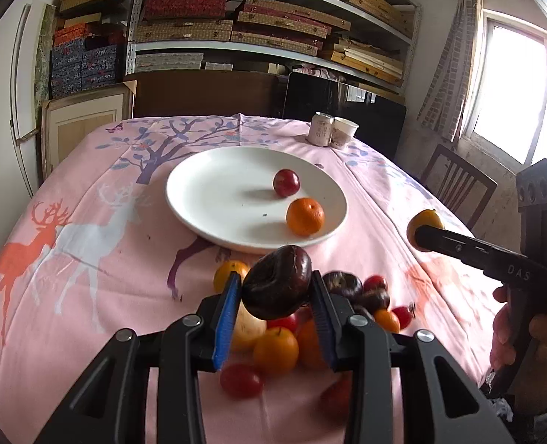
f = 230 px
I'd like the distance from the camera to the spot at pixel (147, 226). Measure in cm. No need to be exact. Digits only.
26
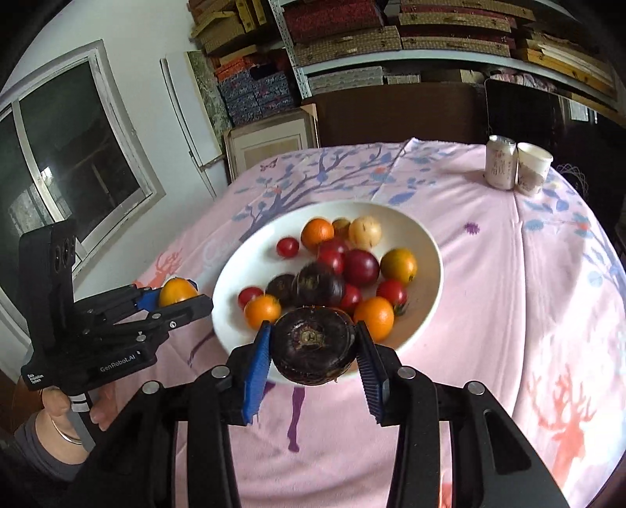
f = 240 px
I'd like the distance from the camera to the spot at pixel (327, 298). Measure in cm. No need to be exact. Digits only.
20
